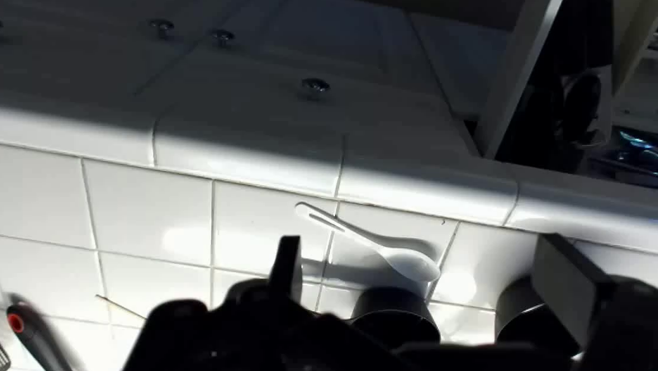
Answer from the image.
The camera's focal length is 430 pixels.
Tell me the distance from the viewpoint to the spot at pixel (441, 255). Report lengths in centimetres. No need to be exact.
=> Approximately 41 centimeters
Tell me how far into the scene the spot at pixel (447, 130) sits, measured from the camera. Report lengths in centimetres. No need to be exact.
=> Approximately 48 centimeters
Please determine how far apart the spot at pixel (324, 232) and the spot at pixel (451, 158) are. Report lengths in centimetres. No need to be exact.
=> Approximately 14 centimeters
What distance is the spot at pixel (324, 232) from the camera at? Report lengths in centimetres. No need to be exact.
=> Approximately 40 centimeters
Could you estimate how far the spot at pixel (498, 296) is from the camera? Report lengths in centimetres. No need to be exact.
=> Approximately 44 centimeters
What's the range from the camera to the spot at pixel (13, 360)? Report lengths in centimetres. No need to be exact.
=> Approximately 52 centimeters
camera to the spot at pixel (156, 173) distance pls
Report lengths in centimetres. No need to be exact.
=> Approximately 38 centimeters
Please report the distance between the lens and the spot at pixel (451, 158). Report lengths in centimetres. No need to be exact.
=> Approximately 39 centimeters
